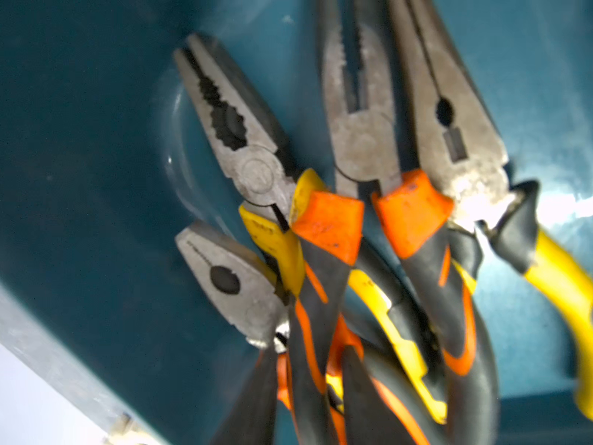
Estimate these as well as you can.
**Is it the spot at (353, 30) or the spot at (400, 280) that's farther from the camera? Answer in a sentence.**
The spot at (400, 280) is further away.

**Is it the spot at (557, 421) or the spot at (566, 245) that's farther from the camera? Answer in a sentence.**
The spot at (557, 421) is further away.

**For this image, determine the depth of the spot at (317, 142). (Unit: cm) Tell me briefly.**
9.1 centimetres from the camera.

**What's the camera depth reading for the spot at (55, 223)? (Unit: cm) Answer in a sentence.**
That's 7.7 centimetres.

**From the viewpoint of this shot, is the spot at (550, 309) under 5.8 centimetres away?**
No

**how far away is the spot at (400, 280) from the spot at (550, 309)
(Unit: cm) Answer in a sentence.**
It comes to 5.7 centimetres.

